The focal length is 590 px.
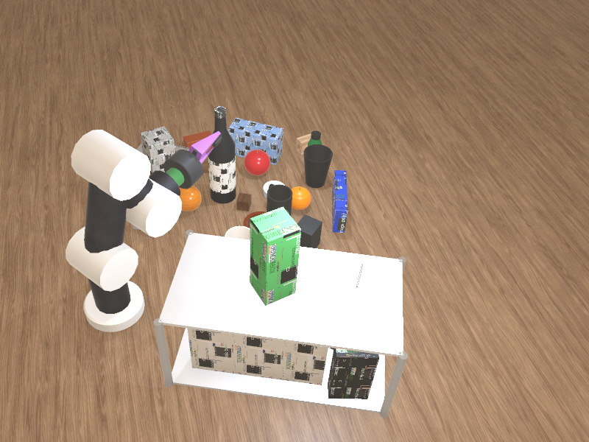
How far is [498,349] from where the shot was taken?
142.0 centimetres

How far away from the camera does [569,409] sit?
131.8 cm

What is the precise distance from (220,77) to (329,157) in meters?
0.68

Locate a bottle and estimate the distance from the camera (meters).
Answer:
[222, 163], 1.622 meters

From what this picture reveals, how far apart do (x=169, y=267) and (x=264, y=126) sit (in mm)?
564

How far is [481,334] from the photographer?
1.45m

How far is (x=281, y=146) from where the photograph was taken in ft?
6.16

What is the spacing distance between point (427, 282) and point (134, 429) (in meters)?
0.80

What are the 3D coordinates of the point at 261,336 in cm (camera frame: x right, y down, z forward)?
(-6.3, 22.2, 113.7)

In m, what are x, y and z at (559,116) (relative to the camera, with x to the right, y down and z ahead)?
(0.968, -0.383, 2.157)

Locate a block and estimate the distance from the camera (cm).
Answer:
[310, 231], 154.8 cm

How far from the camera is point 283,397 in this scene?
129.2cm

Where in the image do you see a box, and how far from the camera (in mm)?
[257, 138], 1817 mm

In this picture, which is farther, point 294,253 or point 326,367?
point 326,367

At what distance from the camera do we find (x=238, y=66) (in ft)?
7.47

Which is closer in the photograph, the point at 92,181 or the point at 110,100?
the point at 92,181

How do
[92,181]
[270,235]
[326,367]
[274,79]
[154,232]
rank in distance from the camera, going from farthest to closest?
[274,79]
[326,367]
[154,232]
[92,181]
[270,235]

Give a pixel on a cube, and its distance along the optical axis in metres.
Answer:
(244,202), 1.688 metres

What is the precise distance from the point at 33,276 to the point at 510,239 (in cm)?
129.6

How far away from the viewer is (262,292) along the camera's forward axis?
1176 mm

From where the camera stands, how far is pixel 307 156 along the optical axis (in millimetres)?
1779
